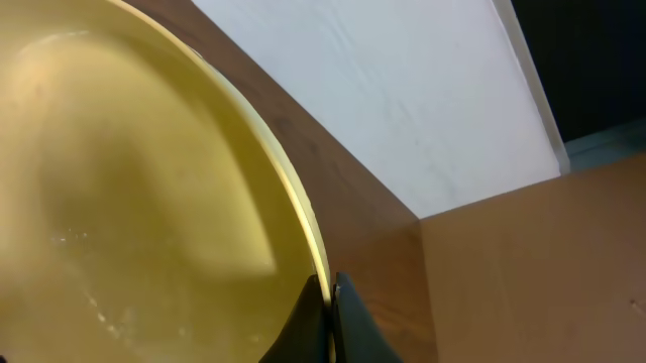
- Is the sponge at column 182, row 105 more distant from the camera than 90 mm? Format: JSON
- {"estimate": null}
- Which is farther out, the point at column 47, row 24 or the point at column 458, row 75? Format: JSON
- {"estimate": "point at column 458, row 75"}
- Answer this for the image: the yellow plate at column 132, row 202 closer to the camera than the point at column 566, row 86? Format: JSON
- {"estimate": true}
